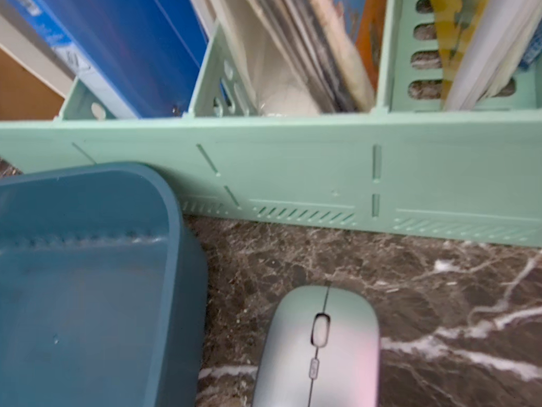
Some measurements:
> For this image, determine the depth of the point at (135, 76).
0.200 m
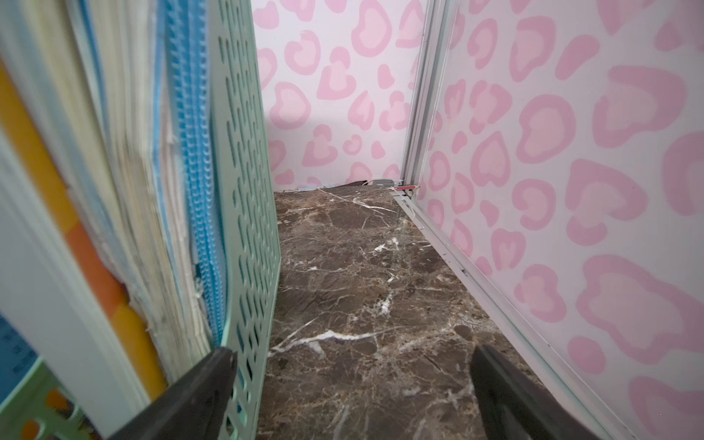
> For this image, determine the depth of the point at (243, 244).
0.162 m
